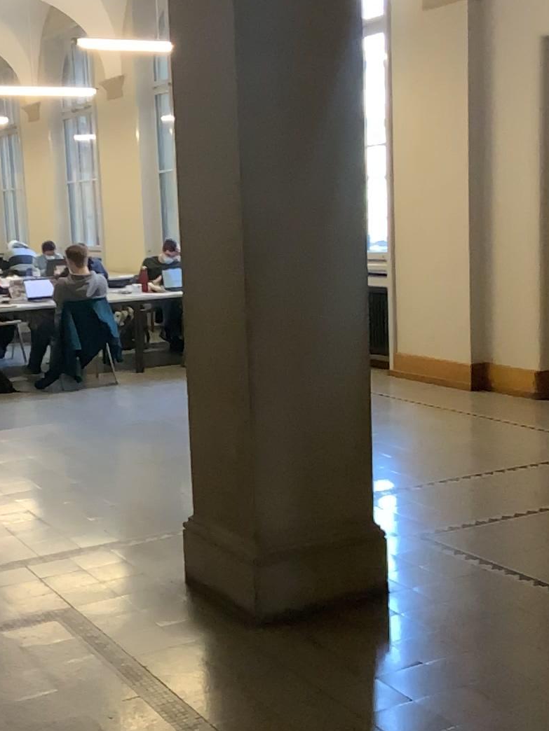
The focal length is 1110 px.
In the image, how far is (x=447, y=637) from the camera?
3947 mm

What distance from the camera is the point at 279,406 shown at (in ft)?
13.7

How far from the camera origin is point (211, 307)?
13.6ft

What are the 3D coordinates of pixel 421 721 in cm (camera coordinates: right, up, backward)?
(43, -106, -334)

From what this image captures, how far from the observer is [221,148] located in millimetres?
3967

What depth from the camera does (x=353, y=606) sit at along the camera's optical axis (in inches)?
169

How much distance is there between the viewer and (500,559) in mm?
4697

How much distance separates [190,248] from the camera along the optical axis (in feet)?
13.5

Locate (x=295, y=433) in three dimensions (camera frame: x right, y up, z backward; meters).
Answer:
(0.08, -0.25, -4.18)

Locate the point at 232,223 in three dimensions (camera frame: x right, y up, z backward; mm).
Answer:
(-154, 522, -4056)

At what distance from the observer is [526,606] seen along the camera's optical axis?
4201 mm

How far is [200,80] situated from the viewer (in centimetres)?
395
